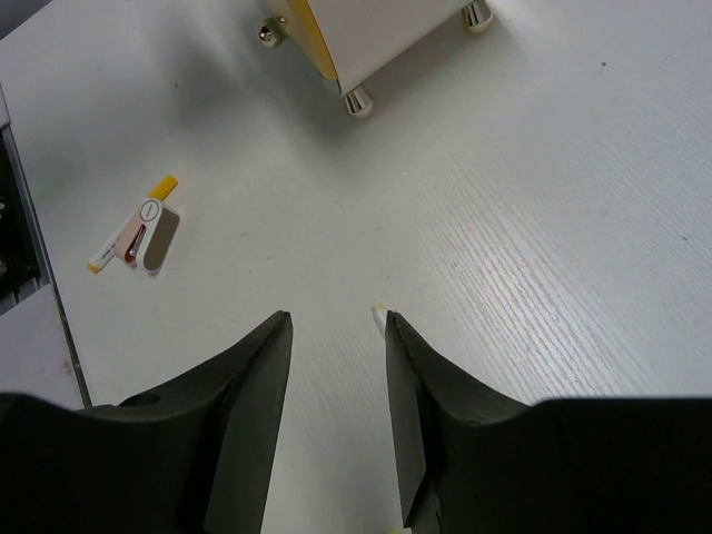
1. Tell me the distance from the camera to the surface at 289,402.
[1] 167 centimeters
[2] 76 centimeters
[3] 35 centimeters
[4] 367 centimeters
[3]
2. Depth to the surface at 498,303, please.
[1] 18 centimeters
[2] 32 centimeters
[2]
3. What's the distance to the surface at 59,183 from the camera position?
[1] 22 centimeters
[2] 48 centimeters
[2]
